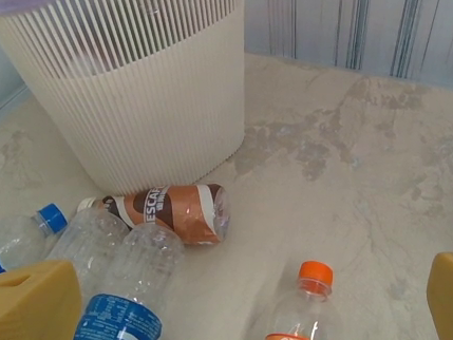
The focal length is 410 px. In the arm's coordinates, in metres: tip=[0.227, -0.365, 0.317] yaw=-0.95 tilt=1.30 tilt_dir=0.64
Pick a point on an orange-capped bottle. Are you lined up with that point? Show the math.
Orange-capped bottle: at (300, 339)
Going straight down, the gripper lands: below the image
Offset right in the image ≈ 0.021 m
Offset up in the image ≈ 0.075 m
Image right, in the arm's axes = (cos(yaw), sin(yaw)) = (cos(-0.95), sin(-0.95)) = (0.582, -0.813)
Image up, in the arm's axes = (-sin(yaw), cos(yaw)) = (0.813, 0.582)
Move = offset right × image right + offset up × image up = 0.021 × (0.582, -0.813) + 0.075 × (0.813, 0.582) = (0.073, 0.027) m
Target = tip + move = (0.227, -0.365) + (0.073, 0.027) = (0.300, -0.338) m
Distance to move = √(0.073² + 0.027²) = 0.078 m
Lined up (within 0.02 m)? 0.078 ≥ 0.02, so no
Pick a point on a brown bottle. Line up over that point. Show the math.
Brown bottle: at (170, 209)
Going straight down, the gripper lands: below the image
Offset right in the image ≈ -0.095 m
Offset up in the image ≈ 0.197 m
Image right, in the arm's axes = (cos(yaw), sin(yaw)) = (cos(-0.95), sin(-0.95)) = (0.582, -0.813)
Image up, in the arm's axes = (-sin(yaw), cos(yaw)) = (0.813, 0.582)
Move = offset right × image right + offset up × image up = -0.095 × (0.582, -0.813) + 0.197 × (0.813, 0.582) = (0.105, 0.192) m
Target = tip + move = (0.227, -0.365) + (0.105, 0.192) = (0.332, -0.173) m
Distance to move = √(0.105² + 0.192²) = 0.219 m
Lined up before moving (within 0.02 m)? 0.219 ≥ 0.02, so no
